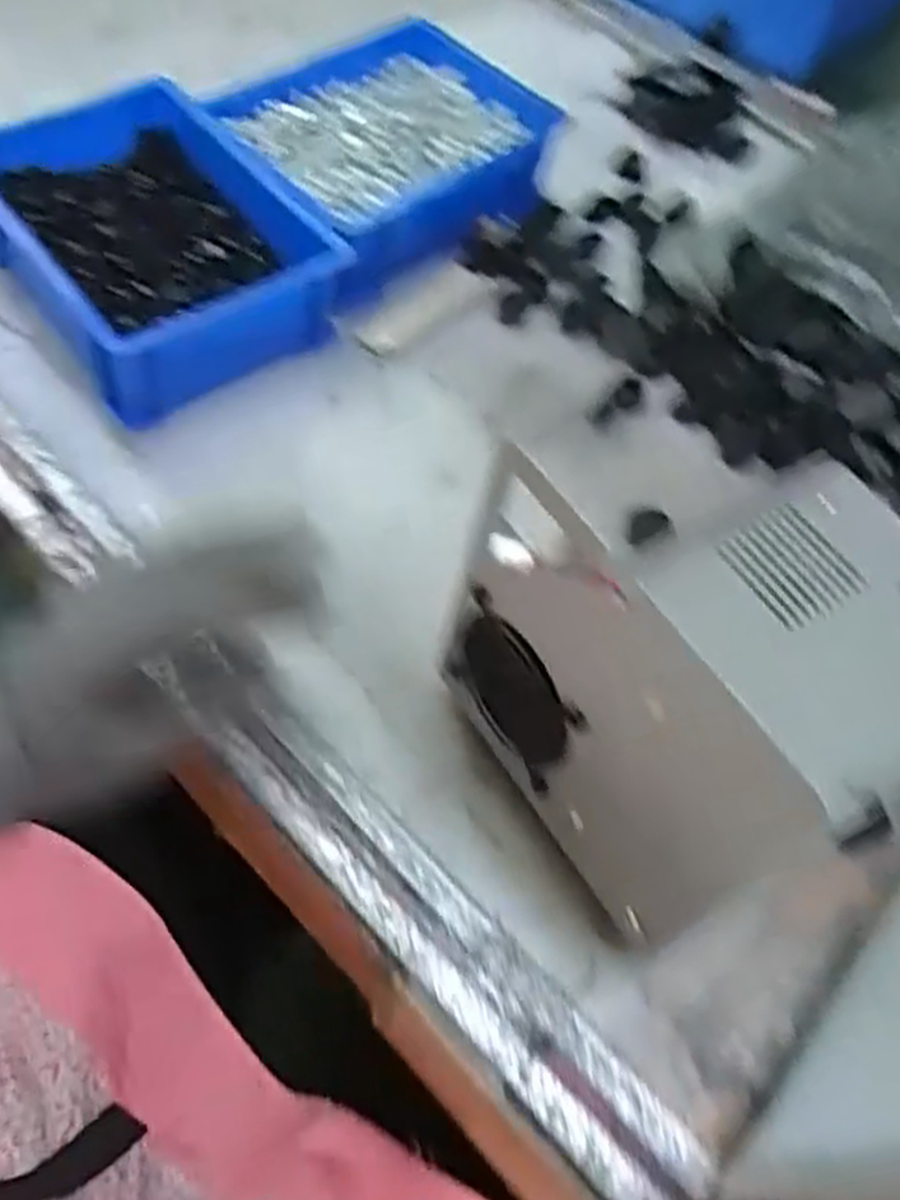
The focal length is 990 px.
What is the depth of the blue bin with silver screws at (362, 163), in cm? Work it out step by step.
Opposite edges: (207, 107), (562, 116)
True span ≈ 23.0 cm
Span in pixels = √((562 − 207)² + (116 − 107)²) = 355 px
Depth = focal length × true span ÷ span in pixels = 990 × 23.0 ÷ 355 = 64.1 cm
